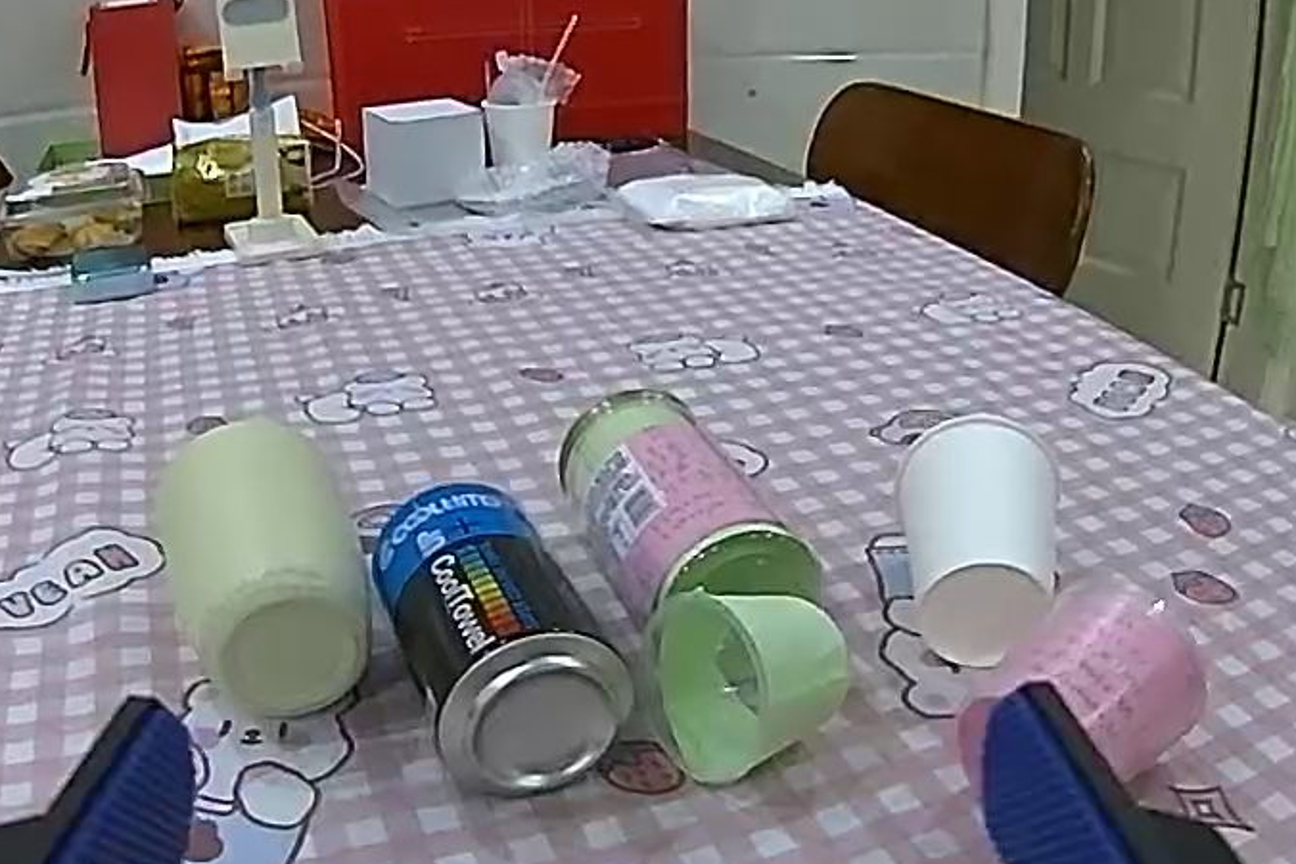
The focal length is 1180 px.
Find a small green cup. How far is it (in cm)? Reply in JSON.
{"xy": [750, 684], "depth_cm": 35.9}
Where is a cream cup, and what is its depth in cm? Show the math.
Location: (267, 569)
Opposite edges: (172, 594), (357, 543)
Apparent span = sqrt((357 - 172)^2 + (594 - 543)^2) = 192 px
Real span ≈ 6.9 cm
Distance = focal length * real span / apparent span = 1180 * 6.9 / 192 = 42.4 cm
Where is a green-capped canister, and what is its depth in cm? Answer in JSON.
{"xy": [689, 531], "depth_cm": 41.0}
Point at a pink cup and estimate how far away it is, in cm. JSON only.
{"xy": [1120, 665], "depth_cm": 33.8}
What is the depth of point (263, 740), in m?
0.399
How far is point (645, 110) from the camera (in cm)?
136.2
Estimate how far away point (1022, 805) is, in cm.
10.6
